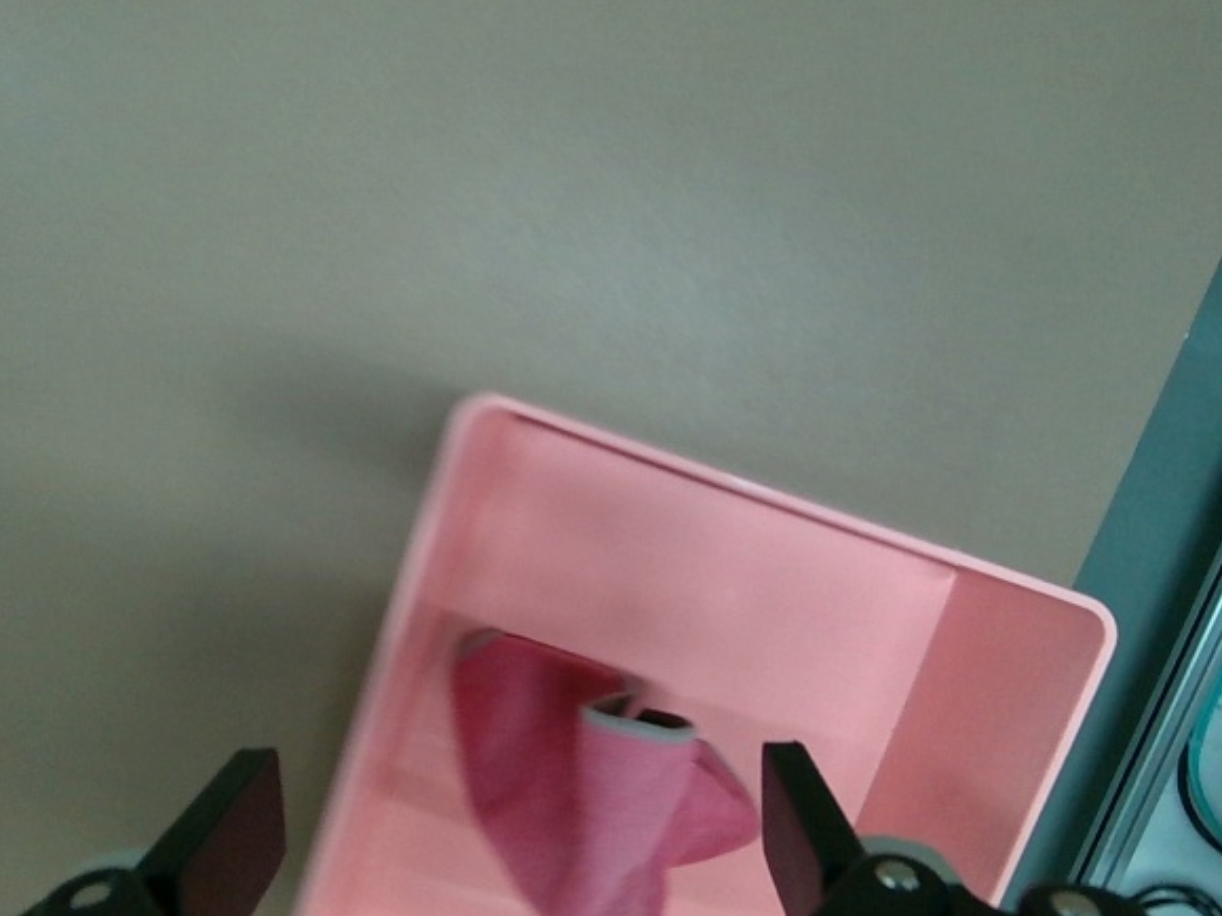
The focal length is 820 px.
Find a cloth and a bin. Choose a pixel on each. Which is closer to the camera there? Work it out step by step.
Cloth: pixel (577, 796), depth: about 30.9 cm
Bin: pixel (701, 562), depth: about 37.4 cm
Comparison: 30.9 < 37.4
Closer: cloth
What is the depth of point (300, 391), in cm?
37.3
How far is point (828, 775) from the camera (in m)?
0.389
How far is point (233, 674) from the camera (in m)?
0.389
